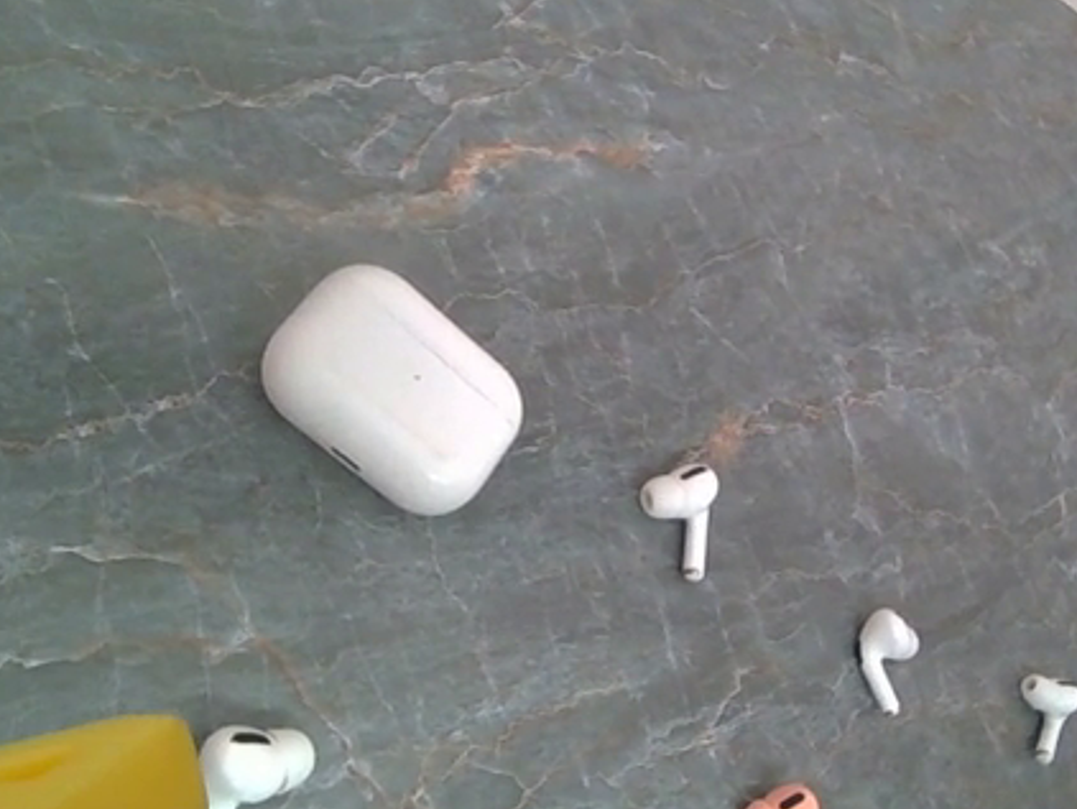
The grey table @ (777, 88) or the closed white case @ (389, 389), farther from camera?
The grey table is further away.
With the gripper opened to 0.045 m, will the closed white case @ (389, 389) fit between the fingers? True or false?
False
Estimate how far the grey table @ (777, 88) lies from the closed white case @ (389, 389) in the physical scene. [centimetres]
I get 23.5 cm.
